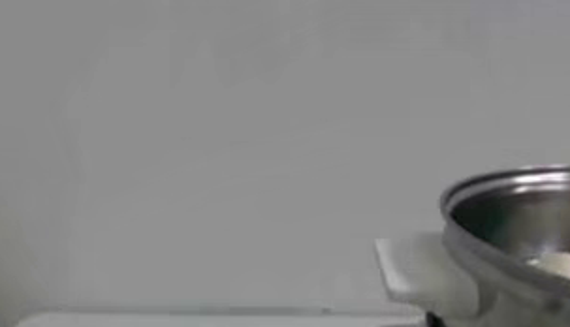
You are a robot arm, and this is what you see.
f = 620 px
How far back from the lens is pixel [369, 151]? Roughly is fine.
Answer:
69 cm
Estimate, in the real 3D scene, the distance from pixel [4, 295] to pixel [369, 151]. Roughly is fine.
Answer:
46 cm
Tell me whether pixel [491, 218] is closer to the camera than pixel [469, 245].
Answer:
nope
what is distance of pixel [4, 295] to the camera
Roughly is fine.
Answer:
71 cm
